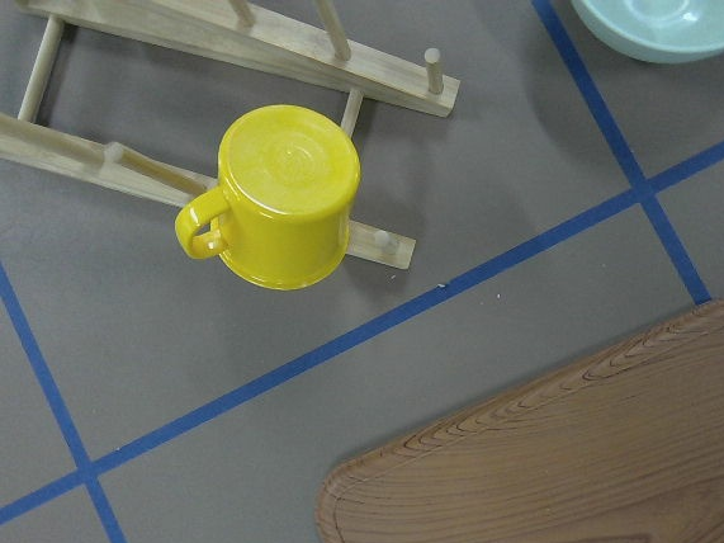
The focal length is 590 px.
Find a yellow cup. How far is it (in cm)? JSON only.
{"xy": [277, 208], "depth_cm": 26.5}
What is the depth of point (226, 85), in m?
0.388
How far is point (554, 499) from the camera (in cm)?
34.7
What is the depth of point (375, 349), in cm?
37.4
